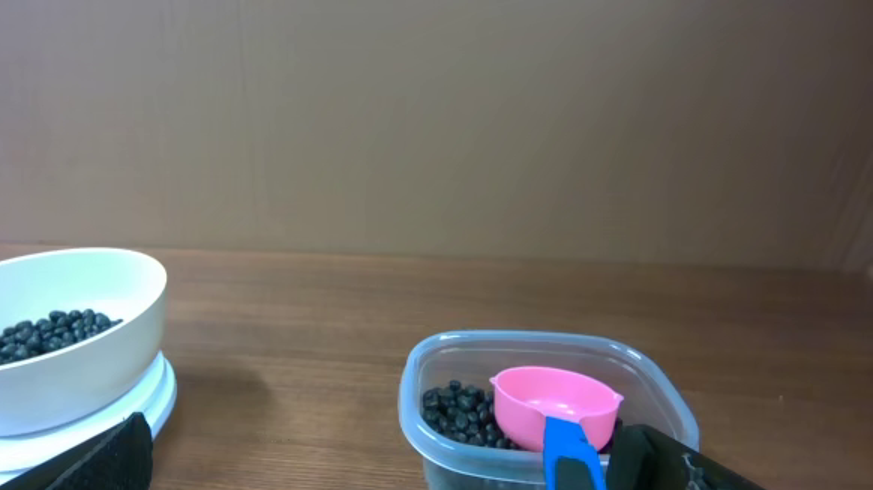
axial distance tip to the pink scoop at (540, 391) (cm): 18.4
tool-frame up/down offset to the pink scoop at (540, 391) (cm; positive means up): -13.4
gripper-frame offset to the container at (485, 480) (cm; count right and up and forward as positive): 5.0, -13.4, 11.2
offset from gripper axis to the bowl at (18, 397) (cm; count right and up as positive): -20.4, -10.3
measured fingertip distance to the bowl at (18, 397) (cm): 26.6
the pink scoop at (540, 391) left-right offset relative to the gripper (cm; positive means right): 9.8
